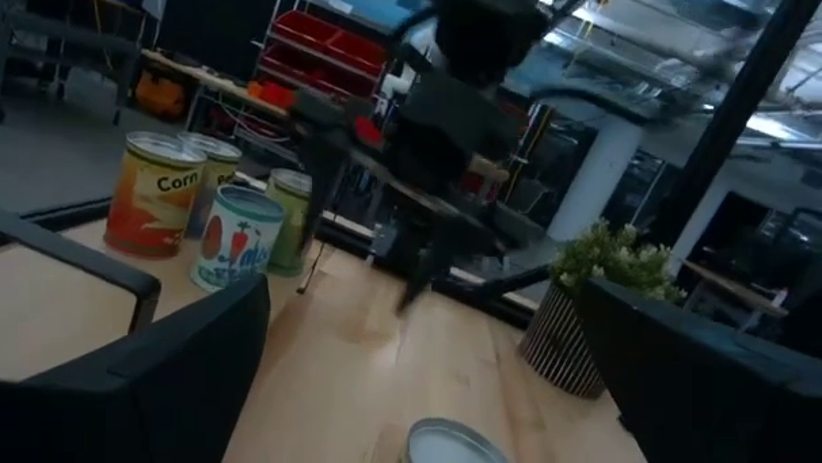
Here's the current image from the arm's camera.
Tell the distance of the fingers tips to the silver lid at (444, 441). 18.2cm, roughly.
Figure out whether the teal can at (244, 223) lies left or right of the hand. Looks like left.
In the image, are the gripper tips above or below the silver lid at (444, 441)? The gripper tips appear above the silver lid at (444, 441) in the image.
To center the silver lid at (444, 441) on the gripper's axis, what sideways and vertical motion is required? It's 2.1cm right and 15.2cm down.
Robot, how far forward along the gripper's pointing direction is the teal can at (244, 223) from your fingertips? Approximately 25.5cm.
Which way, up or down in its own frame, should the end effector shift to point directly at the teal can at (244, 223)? It's down.
